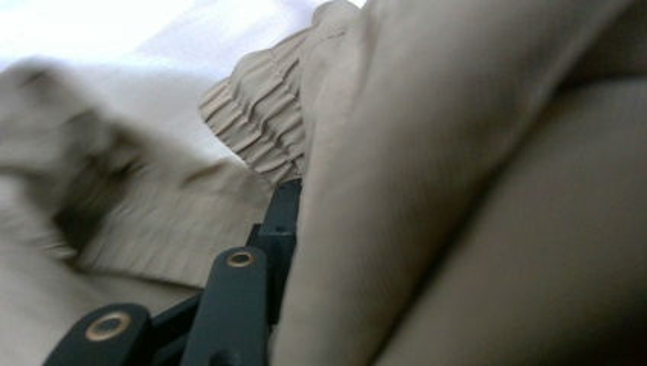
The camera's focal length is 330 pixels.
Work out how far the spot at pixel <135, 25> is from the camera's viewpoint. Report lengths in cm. 21 centimetres
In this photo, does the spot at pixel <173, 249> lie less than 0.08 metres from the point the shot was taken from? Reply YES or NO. NO
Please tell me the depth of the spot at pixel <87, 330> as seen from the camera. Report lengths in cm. 6 centimetres
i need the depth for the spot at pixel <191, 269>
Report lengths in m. 0.16 metres
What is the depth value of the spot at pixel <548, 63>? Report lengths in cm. 5 centimetres
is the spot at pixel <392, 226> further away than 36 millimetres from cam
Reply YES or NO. YES
